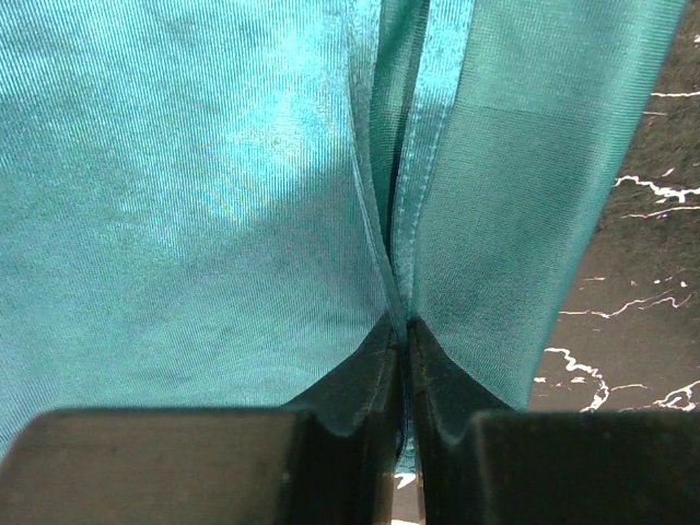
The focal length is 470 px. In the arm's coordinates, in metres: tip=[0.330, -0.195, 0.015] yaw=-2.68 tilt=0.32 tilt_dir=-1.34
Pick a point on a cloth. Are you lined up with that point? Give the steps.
Cloth: pixel (259, 170)
Going straight down, the gripper lands at: (402, 323)
Gap right in the image ≈ -0.035 m
Gap up in the image ≈ 0.052 m
Image right, in the arm's axes = (cos(yaw), sin(yaw)) = (cos(-2.68), sin(-2.68)) = (-0.895, -0.445)
Image up, in the arm's axes = (-sin(yaw), cos(yaw)) = (0.445, -0.895)
Move = gap right × image right + gap up × image up = -0.035 × (-0.895, -0.445) + 0.052 × (0.445, -0.895) = (0.054, -0.031) m
Goal = tip + move = (0.330, -0.195) + (0.054, -0.031) = (0.384, -0.226) m
Distance to move = √(0.054² + (-0.031)²) = 0.062 m
Lined up (within 0.02 m)? 0.062 ≥ 0.02, so no
